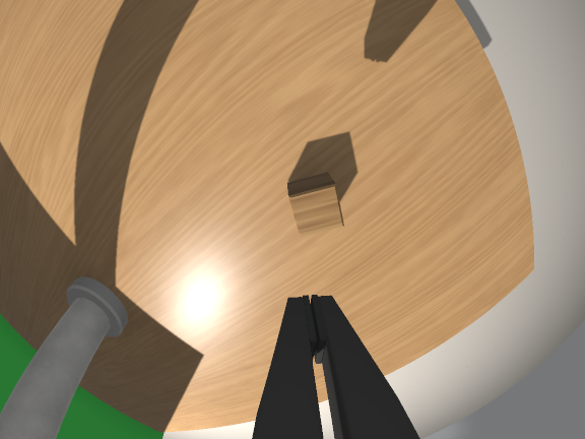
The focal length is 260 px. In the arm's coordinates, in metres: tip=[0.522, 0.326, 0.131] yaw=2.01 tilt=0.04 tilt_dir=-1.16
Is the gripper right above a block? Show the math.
Block: at (315, 204)
Going straight down, the gripper lands at: (297, 220)
Offset right in the image ≈ 0.012 m
Offset up in the image ≈ 0.012 m
Image right, in the arm's axes = (cos(yaw), sin(yaw)) = (cos(2.01), sin(2.01)) = (-0.425, 0.905)
Image up, in the arm's axes = (-sin(yaw), cos(yaw)) = (-0.905, -0.425)
Move = offset right × image right + offset up × image up = 0.012 × (-0.425, 0.905) + 0.012 × (-0.905, -0.425) = (-0.016, 0.006) m
Target = tip + move = (0.522, 0.326) + (-0.016, 0.006) = (0.506, 0.332) m
Length of the move = √((-0.016)² + 0.006²) = 0.017 m
Lined up (within 0.02 m)? 0.017 < 0.02, so yes
